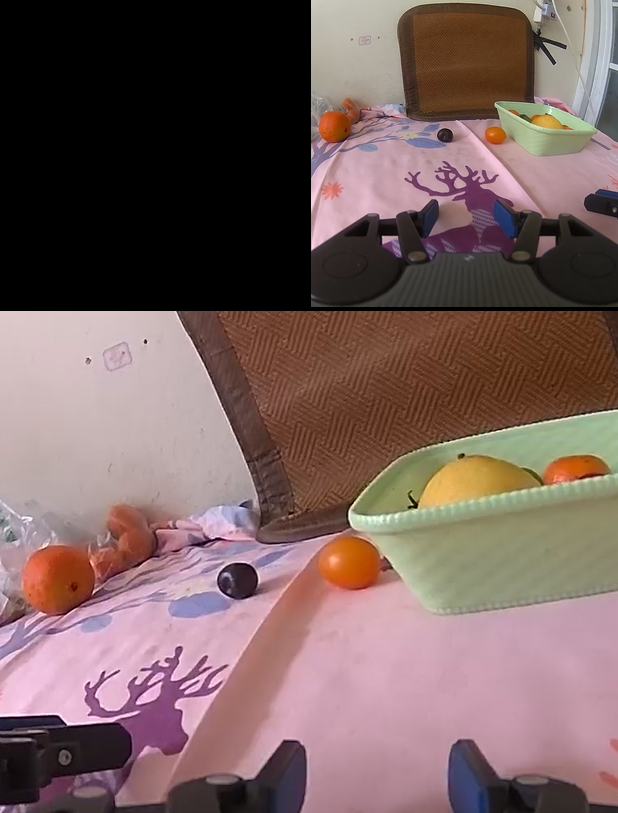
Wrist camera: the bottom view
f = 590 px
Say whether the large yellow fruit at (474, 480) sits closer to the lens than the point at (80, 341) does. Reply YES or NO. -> YES
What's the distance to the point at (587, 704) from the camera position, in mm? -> around 174 millimetres
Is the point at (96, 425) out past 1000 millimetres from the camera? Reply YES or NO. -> NO
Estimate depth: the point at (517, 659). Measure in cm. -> around 21.2 centimetres
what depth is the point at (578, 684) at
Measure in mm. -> around 185 millimetres
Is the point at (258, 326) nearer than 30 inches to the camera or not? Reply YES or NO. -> YES
